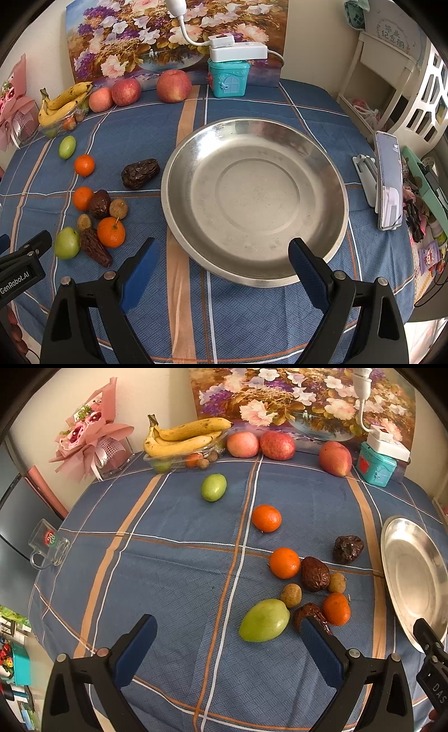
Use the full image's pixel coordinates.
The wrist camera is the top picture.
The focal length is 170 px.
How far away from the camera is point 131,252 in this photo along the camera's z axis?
172 millimetres

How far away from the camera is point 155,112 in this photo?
0.299 meters

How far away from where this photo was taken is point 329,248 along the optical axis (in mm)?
151

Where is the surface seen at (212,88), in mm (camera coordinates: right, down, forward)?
(-26, -232, 331)

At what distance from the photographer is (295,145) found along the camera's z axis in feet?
0.793

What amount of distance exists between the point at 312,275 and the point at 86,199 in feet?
0.847

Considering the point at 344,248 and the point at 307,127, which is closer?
the point at 344,248

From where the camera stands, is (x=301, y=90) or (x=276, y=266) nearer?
(x=276, y=266)

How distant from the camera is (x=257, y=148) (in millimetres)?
254

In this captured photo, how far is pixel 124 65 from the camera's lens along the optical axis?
0.291 metres

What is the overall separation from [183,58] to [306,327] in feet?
1.767

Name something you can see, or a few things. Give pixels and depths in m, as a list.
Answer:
- steel plate (321, 156): 0.219 m

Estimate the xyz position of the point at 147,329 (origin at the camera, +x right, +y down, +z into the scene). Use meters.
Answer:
(-0.082, 0.148, 0.128)

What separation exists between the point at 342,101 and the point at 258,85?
312 millimetres

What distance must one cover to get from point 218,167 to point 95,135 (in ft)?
0.912

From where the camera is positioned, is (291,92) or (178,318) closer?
(178,318)

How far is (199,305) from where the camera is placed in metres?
0.147

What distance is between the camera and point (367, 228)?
0.191m
